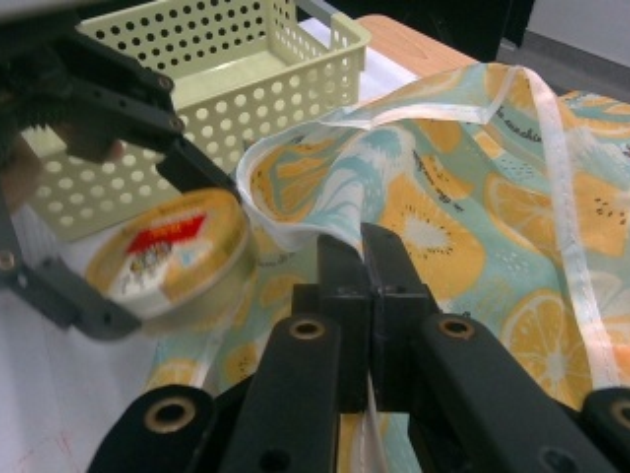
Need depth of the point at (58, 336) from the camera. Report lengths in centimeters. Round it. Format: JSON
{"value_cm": 28}
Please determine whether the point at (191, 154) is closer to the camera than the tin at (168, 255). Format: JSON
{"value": false}
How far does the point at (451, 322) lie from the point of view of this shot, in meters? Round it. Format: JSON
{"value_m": 0.07}
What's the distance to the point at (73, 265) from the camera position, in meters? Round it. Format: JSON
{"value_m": 0.32}
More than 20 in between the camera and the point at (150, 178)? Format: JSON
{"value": false}
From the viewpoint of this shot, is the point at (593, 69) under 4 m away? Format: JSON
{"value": true}
